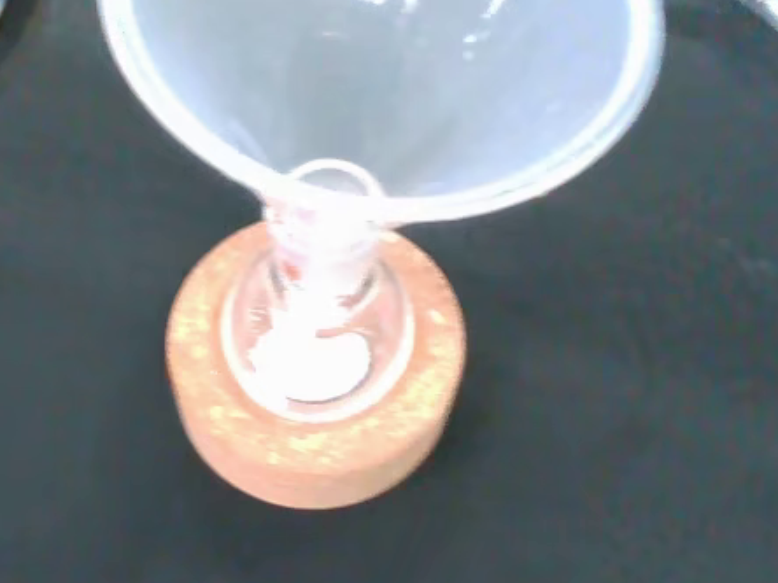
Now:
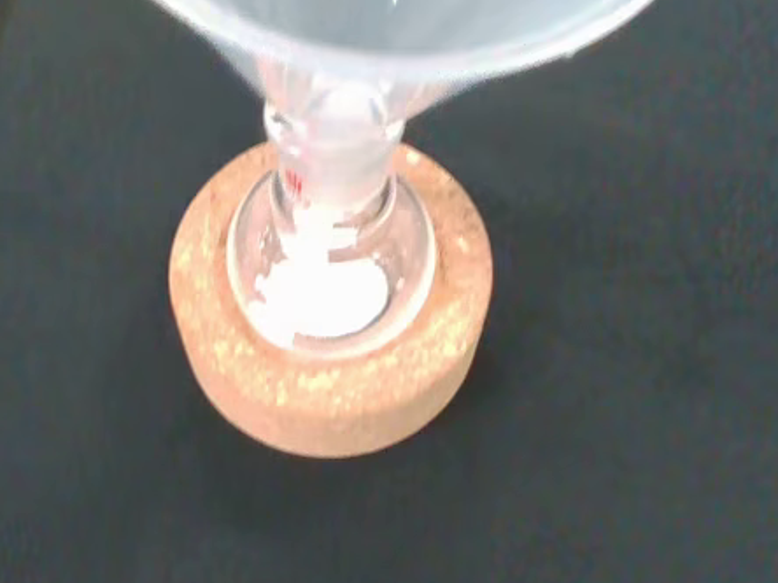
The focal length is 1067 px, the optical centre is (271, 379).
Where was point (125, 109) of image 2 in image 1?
[121, 184]
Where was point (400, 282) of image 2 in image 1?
[380, 351]
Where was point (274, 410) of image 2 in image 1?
[265, 468]
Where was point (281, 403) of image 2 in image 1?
[272, 462]
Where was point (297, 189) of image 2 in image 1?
[290, 276]
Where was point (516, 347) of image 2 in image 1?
[484, 407]
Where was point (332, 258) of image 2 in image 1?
[320, 334]
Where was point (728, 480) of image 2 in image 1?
[676, 529]
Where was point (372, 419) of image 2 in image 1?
[355, 476]
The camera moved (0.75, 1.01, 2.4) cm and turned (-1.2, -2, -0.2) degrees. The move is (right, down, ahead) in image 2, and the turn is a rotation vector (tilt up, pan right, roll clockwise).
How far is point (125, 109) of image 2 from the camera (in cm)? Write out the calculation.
In image 1: (121, 184)
Lens distortion: small
Corrected for the turn = (121, 184) rotated by (1.2, 2, 0.2) degrees = (159, 161)
Disparity in y = 161 − 109 = 52 px
Pixels from centre = 161 − 379 = -218 px
Depth = (focal length × move down − pixels from centre × move ahead) ÷ disparity = (1067 × 1.01 − (-218) × 2.4) ÷ 52 = (1077.67 − (-523.2)) ÷ 52 = 1600.87 ÷ 52 = 30.8 cm
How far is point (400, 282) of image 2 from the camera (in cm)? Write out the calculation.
In image 1: (380, 351)
Lens distortion: small
Corrected for the turn = (380, 351) rotated by (1.2, 2, 0.2) degrees = (418, 329)
Disparity in y = 329 − 282 = 47 px
Pixels from centre = 329 − 379 = -50 px
Depth = (focal length × move down − pixels from centre × move ahead) ÷ disparity = (1067 × 1.01 − (-50) × 2.4) ÷ 47 = (1077.67 − (-120)) ÷ 47 = 1197.67 ÷ 47 = 25.5 cm
